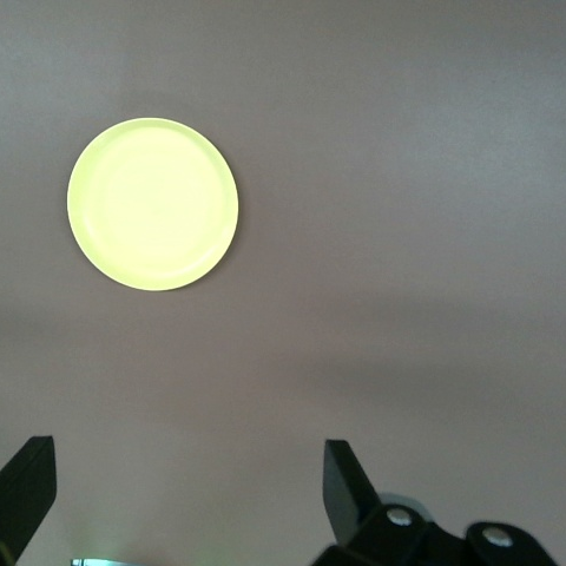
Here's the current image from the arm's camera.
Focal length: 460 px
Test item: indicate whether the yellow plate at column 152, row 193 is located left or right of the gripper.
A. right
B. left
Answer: B.
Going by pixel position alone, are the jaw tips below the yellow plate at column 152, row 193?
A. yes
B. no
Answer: A.
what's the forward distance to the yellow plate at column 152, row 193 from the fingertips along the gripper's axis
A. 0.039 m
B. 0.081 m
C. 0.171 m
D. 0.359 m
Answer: D.
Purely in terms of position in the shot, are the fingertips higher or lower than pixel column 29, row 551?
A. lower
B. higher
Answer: B.
